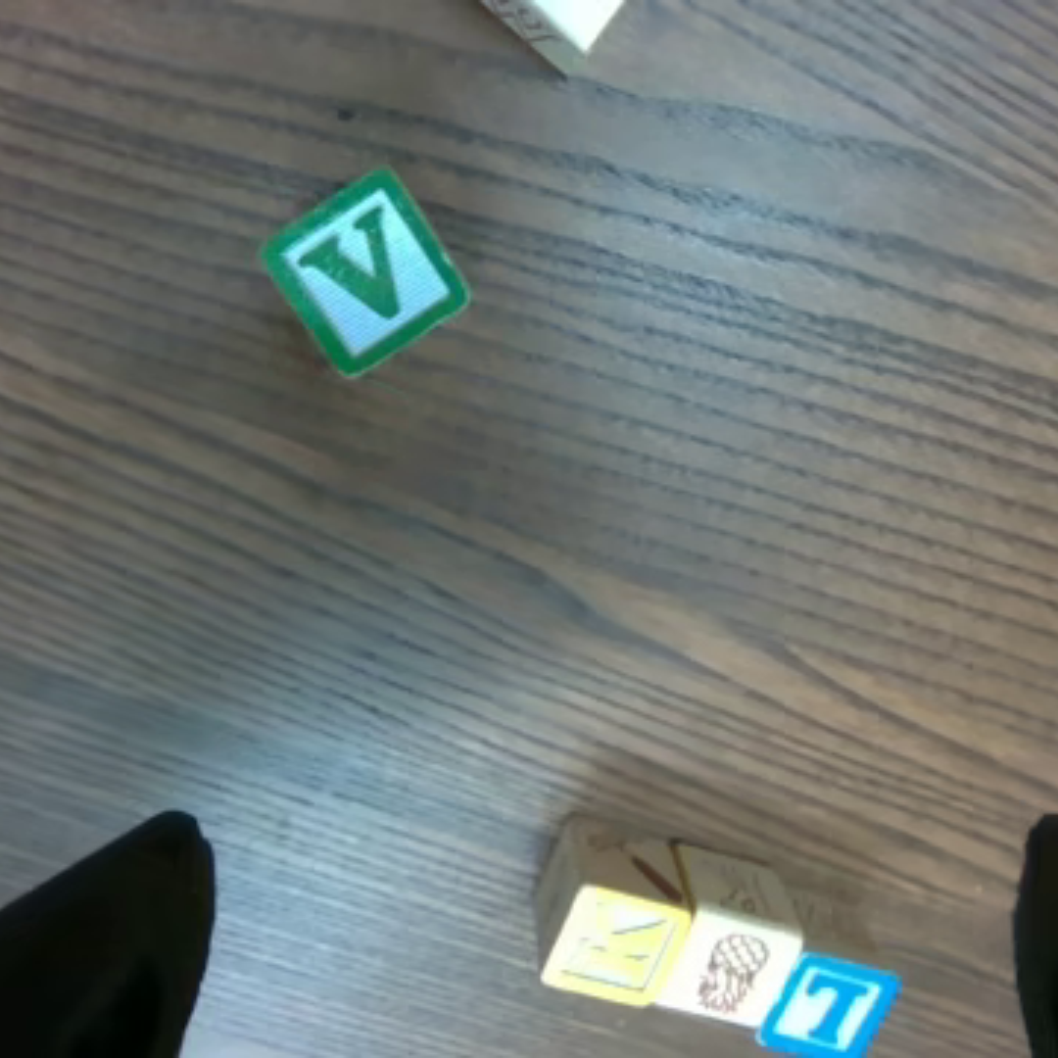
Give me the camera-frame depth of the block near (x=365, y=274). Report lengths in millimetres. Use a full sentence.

The block near (x=365, y=274) appears at a camera distance of 180 millimetres.

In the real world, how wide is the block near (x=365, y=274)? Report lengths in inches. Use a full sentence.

A grasp on the block near (x=365, y=274) requires a jaw opening of about 1.2 inches.

